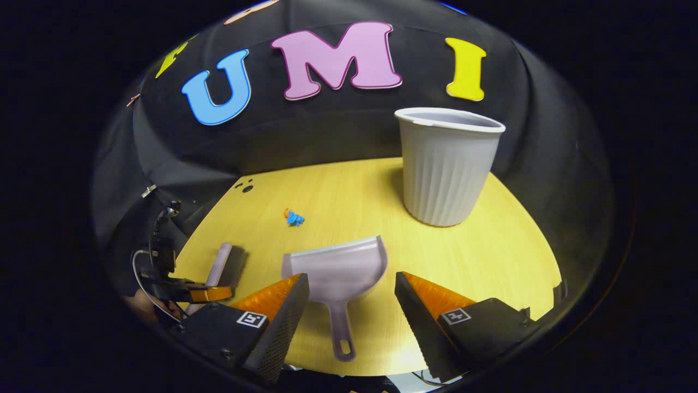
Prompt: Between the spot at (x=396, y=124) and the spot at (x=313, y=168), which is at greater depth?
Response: The spot at (x=313, y=168)

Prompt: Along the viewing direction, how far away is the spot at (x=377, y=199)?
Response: 0.465 m

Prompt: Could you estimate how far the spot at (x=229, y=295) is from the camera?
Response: 0.243 m

